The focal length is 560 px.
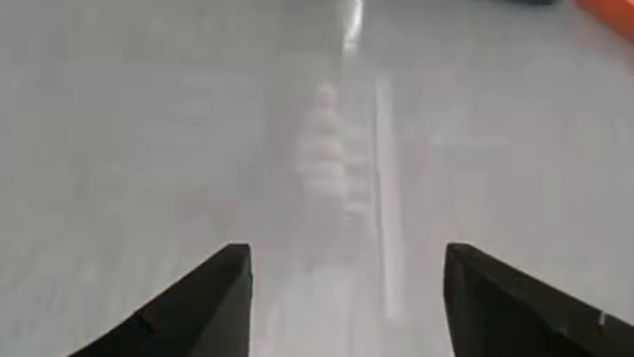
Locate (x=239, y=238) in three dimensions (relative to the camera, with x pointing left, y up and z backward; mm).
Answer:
(35, -27, -252)

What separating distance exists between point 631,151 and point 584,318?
279 mm

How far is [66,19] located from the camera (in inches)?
11.94

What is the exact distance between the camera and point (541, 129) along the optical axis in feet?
1.03

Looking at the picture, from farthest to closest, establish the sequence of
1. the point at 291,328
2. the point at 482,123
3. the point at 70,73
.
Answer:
1. the point at 482,123
2. the point at 70,73
3. the point at 291,328

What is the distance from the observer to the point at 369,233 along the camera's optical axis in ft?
0.86

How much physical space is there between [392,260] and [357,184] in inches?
1.64

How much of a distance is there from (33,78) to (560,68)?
0.30 m

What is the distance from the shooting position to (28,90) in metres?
0.27

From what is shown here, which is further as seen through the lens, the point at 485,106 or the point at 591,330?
the point at 485,106

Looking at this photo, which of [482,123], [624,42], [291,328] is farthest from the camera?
[624,42]

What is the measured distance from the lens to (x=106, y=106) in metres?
0.28

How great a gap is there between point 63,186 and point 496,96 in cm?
23.3

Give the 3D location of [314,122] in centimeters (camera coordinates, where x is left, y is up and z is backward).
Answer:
(0.2, 2.9, -29.3)

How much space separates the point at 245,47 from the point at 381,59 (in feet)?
0.26

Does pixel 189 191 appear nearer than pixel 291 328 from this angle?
No

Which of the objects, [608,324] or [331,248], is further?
[331,248]

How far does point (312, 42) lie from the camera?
323 mm

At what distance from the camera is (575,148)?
0.31 m

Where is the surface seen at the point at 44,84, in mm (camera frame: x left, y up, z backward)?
(139, 48, -278)

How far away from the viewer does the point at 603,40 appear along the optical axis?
0.36 metres

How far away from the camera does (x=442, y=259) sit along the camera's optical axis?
10.34 inches

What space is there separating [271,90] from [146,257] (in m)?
0.11
